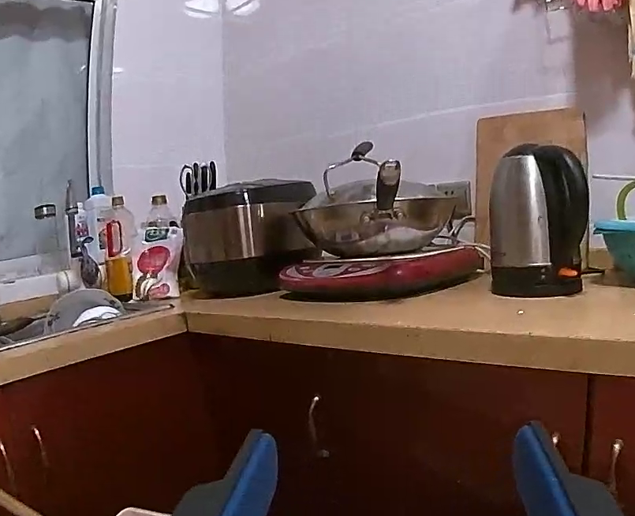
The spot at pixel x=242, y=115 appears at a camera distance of 160.8 centimetres.
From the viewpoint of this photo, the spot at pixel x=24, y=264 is 126.8 centimetres away.
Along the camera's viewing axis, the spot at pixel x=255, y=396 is 79.6 centimetres out.
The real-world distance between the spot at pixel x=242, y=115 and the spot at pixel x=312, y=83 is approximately 32.8 centimetres.
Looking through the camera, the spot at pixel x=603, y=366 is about 40.4 centimetres away.
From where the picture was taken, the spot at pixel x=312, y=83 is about 138.6 centimetres away.
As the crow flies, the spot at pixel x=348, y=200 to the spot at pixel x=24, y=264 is 104.2 centimetres.
